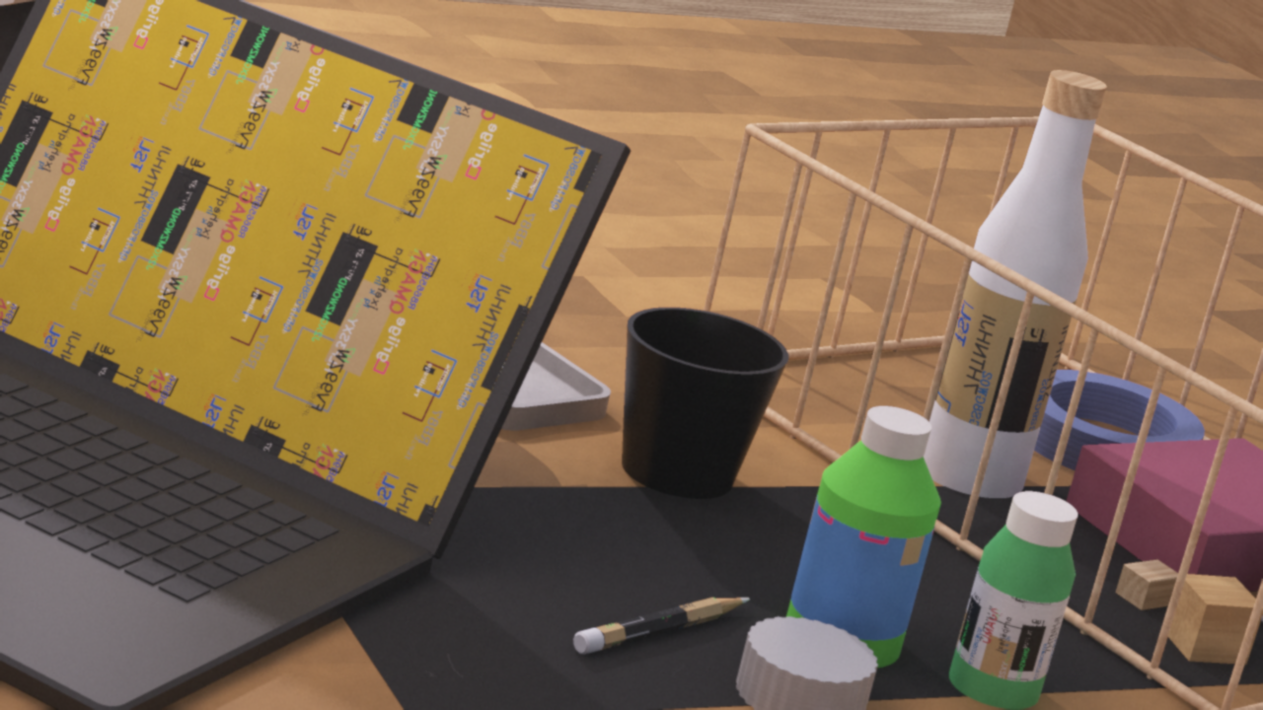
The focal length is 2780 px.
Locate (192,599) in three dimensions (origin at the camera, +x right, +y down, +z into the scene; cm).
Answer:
(-18.8, 10.5, 119.3)

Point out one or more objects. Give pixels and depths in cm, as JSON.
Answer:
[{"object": "block", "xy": [1147, 584], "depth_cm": 141.2}, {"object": "box", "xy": [1177, 503], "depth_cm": 146.2}]

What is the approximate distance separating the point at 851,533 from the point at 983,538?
0.210 metres

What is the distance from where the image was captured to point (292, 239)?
1.352 m

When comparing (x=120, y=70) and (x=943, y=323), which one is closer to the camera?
(x=120, y=70)

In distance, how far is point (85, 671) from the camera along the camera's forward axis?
1.119 m

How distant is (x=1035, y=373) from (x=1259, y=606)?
0.786 ft

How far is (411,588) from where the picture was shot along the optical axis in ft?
4.173

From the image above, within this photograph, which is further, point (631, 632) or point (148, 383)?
point (148, 383)

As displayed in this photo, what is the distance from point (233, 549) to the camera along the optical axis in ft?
4.082

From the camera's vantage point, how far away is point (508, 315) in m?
1.301

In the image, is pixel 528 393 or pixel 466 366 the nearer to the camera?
pixel 466 366

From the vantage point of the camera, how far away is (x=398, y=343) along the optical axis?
4.322 ft

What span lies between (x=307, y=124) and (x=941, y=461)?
39.9 cm

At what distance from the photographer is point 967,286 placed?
1495mm

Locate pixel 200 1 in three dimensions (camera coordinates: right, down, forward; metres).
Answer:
(-0.218, -0.179, 1.406)

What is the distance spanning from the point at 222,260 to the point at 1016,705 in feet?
1.440

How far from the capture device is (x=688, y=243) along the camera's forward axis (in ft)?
5.938
